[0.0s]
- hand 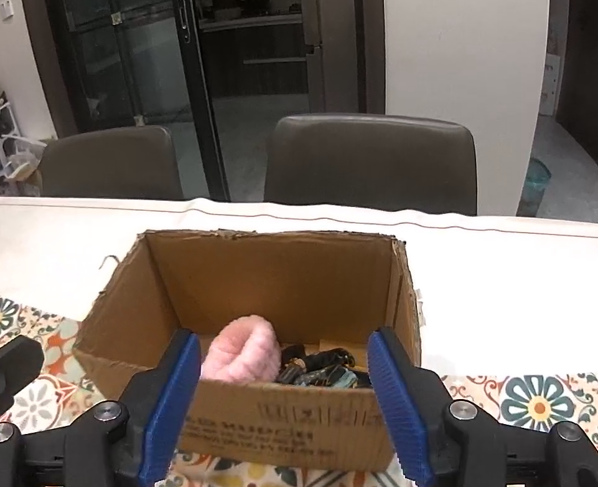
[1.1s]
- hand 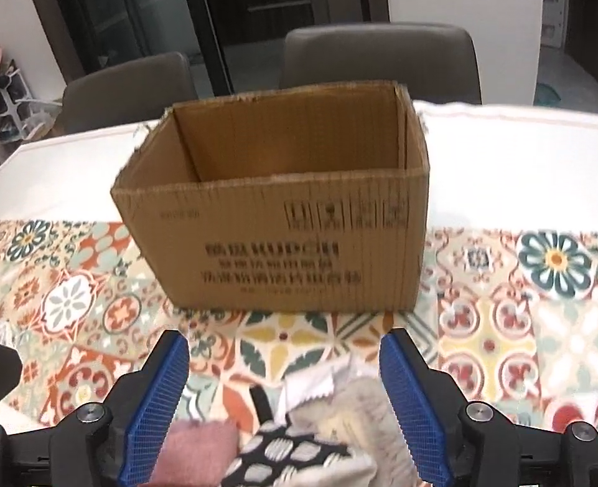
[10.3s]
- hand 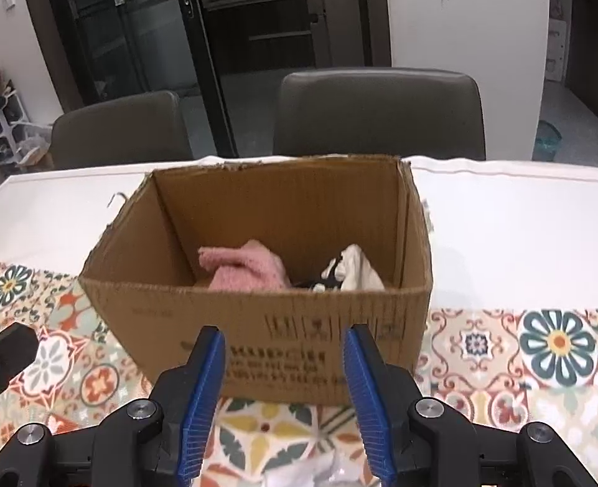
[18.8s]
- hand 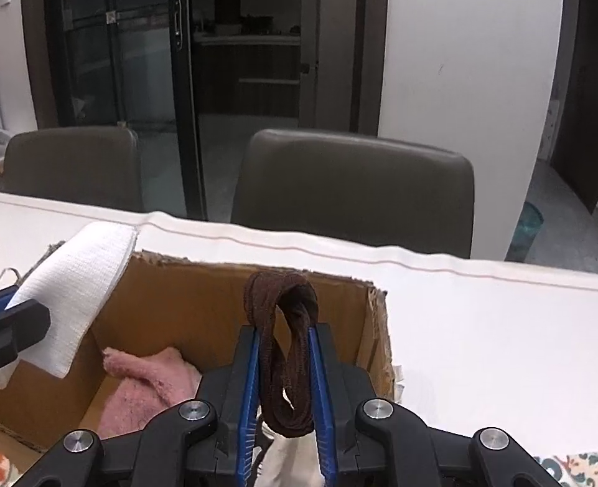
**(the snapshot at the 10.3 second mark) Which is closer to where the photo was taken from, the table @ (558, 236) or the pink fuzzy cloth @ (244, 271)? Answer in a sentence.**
The nearer one is the pink fuzzy cloth.

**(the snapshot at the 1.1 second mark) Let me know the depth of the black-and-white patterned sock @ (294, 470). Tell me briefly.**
Maybe 199 mm.

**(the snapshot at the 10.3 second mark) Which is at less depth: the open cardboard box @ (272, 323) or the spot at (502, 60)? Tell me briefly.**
Closer: the open cardboard box @ (272, 323)

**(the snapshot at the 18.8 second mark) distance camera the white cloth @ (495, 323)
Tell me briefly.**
About 397 mm from the camera.

